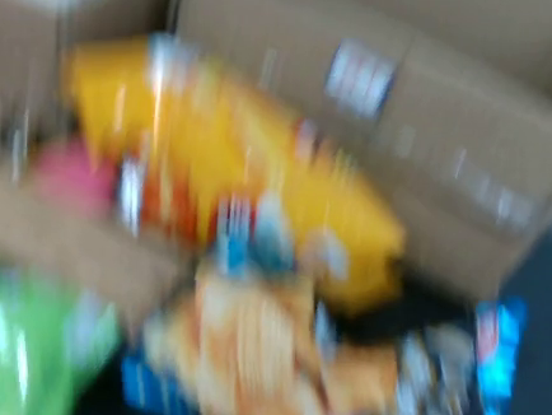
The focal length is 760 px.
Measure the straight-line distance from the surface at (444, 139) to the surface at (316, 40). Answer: 9.2 cm.
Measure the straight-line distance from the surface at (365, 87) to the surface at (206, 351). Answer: 17.3 cm.
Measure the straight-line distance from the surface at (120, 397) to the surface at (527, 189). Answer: 25.3 cm.
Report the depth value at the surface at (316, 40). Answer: 43.7 cm.
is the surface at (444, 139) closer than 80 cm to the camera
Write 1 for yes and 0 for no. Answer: 1
